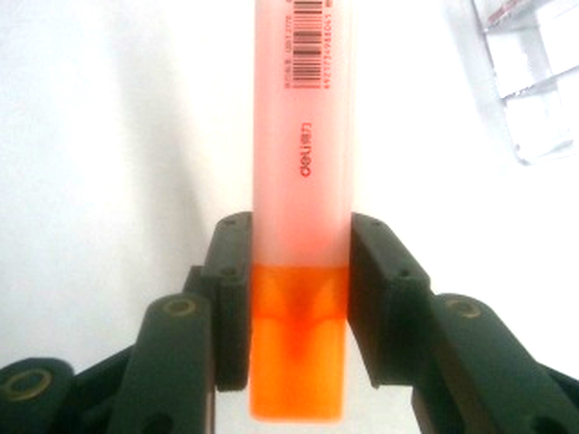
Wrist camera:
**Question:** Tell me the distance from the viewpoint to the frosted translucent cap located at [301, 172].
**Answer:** Somewhere near 7.8 cm.

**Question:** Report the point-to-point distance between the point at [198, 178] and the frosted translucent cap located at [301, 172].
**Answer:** They're about 8.8 cm apart.

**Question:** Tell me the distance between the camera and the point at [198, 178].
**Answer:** Somewhere near 15.6 cm.

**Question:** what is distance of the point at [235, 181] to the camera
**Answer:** I'd say 16.3 cm.

